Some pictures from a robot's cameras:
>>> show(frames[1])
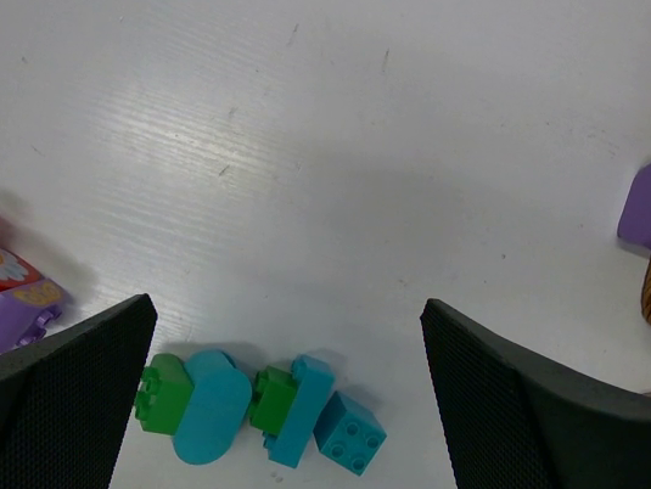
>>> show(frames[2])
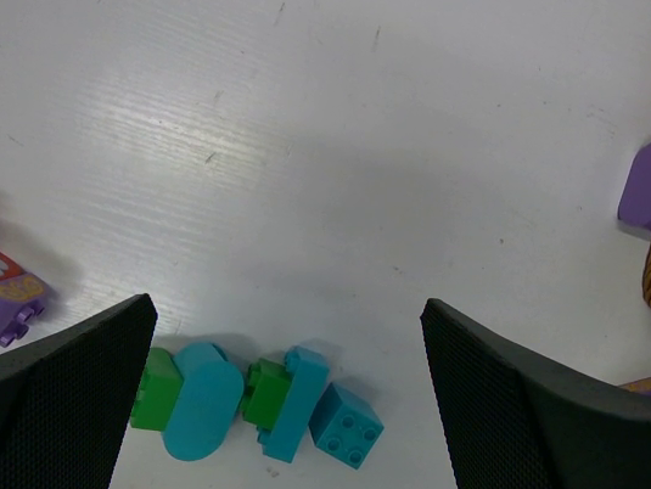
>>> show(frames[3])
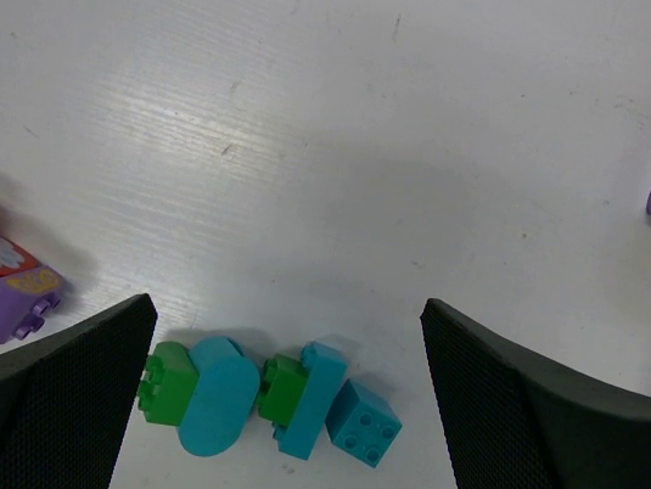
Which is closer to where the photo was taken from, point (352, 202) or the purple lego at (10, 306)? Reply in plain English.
Of the two, point (352, 202) and the purple lego at (10, 306), the one nearest the camera is the purple lego at (10, 306).
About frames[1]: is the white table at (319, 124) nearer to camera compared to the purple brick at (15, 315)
no
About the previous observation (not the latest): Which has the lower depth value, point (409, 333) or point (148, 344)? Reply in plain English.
Point (409, 333) and point (148, 344) differ in depth, and the closer of them is point (148, 344).
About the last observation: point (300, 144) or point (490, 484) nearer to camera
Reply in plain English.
Of point (300, 144) and point (490, 484), nearest the camera position is point (490, 484).
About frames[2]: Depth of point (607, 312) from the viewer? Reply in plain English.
The depth of point (607, 312) is 13.9 in.
